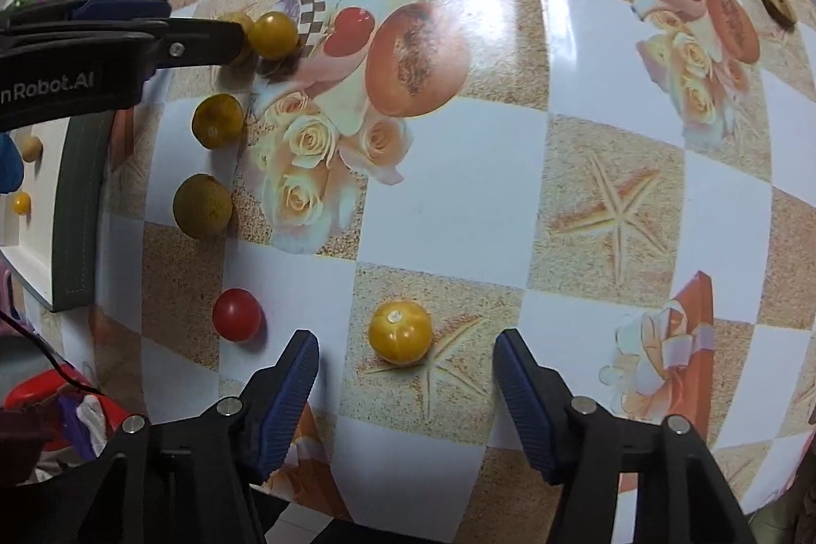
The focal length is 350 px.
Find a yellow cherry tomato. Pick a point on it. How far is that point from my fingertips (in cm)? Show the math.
Where the fingertips would meet: pixel (408, 344), depth: about 12.9 cm
Yellow cherry tomato: pixel (399, 326), depth: about 11.8 cm
Ahead = object depth - fingertip depth = 11.8 - 12.9 = -1.1 cm
Right of the fingertips: about -0.3 cm
Down from the fingertips: about -1.0 cm
Distance = sqrt(ahead^2 + right^2 + down^2) = sqrt((-1.1)^2 + (-0.3)^2 + (-1.0)^2) = 1.5 cm
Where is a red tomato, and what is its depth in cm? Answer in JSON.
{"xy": [238, 321], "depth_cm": 12.8}
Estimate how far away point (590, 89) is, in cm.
11.1
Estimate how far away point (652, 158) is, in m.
0.11
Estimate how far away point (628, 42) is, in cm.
10.5
